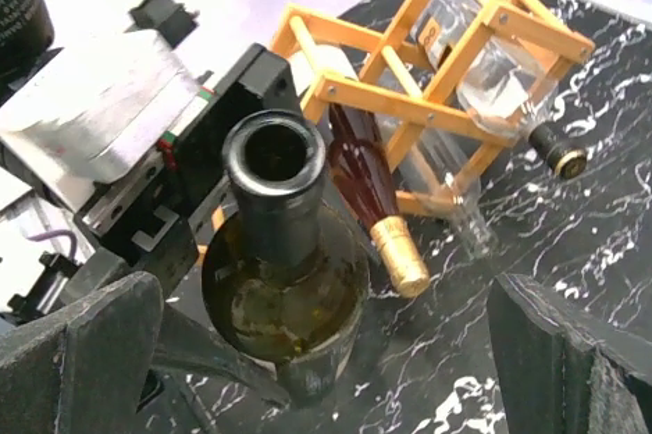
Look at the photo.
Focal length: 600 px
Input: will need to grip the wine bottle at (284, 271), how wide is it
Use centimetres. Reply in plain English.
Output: The true width of the wine bottle at (284, 271) is 6.9 cm.
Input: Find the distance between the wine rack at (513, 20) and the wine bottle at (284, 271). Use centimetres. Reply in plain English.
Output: A straight line from the wine rack at (513, 20) to the wine bottle at (284, 271) would be 36.1 cm long.
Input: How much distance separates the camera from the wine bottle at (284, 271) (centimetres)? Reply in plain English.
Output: From the look of it, the wine bottle at (284, 271) is 22.2 cm from the camera.
